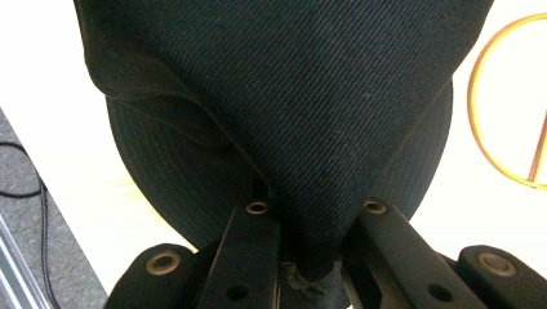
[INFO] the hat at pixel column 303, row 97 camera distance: 6.4 cm
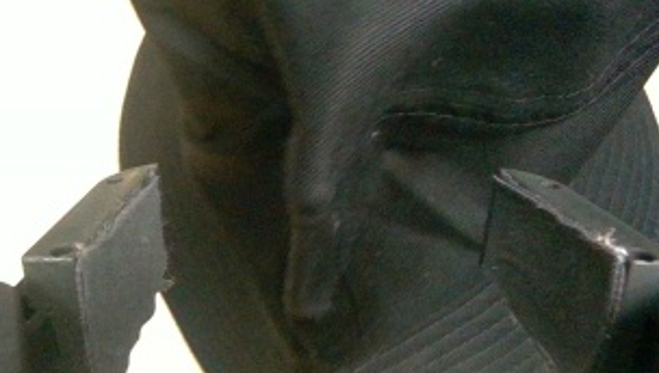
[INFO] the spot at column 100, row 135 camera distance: 36.6 cm
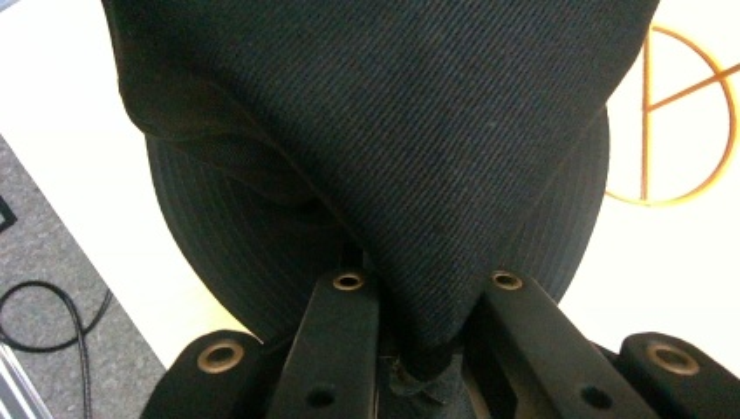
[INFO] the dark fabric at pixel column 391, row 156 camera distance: 6.6 cm
